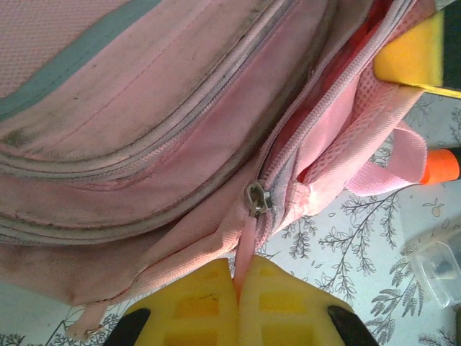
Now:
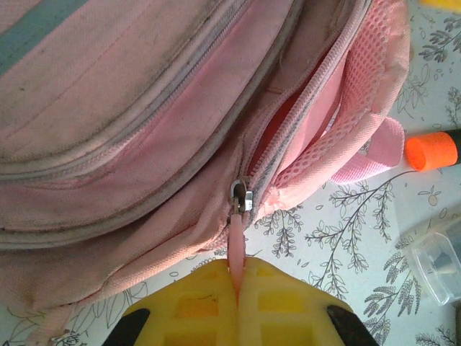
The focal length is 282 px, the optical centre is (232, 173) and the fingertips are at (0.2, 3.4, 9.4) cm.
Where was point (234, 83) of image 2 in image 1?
[264, 96]
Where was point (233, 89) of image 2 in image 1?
[262, 101]
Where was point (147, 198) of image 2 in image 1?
[180, 201]
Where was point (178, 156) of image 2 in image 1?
[211, 163]
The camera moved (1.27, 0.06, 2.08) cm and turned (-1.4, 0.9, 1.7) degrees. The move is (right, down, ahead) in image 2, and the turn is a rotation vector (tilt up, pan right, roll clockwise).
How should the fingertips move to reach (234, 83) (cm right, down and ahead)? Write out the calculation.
Same point in image 1: (264, 96)
Lens distortion: small
With the camera's turn undone = (264, 96) rotated by (1.4, -0.9, -1.7) degrees = (257, 88)
Shift in x = 257 - 234 = 23 px
Pixels from centre = 257 - 232 = 25 px
Depth = (focal length * move right - pixels from centre * move ahead) / shift = (282 * 1.27 - 25 * 2.08) / 23 = (358.14 - 52) / 23 = 306.14 / 23 = 13.3 cm
Right of the camera = (x - centre x) * depth / focal length = (234 - 232) * 13.3 / 282 = 0.1 cm
Down from the camera = (y - centre y) * depth / focal length = (83 - 173) * 13.3 / 282 = -4.2 cm
From the fingertips = (right, down, depth) - fingertips = (0.1, -4.2, 13.3) - (0.2, 3.4, 9.4) = (-0.1, -7.6, 3.9) cm
Between the fingers? no
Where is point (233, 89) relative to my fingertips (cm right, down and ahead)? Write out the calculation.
Same point in image 1: (262, 101)
Lens distortion: small
With the camera's turn undone = (262, 101) rotated by (1.4, -0.9, -1.7) degrees = (255, 93)
Shift in x = 255 - 233 = 22 px
Pixels from centre = 255 - 232 = 23 px
Depth = (focal length * move right - pixels from centre * move ahead) / shift = (282 * 1.27 - 23 * 2.08) / 22 = (358.14 - 47.84) / 22 = 310.3 / 22 = 14.1 cm
Right of the camera = (x - centre x) * depth / focal length = (233 - 232) * 14.1 / 282 = 0.0 cm
Down from the camera = (y - centre y) * depth / focal length = (89 - 173) * 14.1 / 282 = -4.2 cm
From the fingertips = (right, down, depth) - fingertips = (0.0, -4.2, 14.1) - (0.2, 3.4, 9.4) = (-0.2, -7.6, 4.7) cm
Between the fingers? no
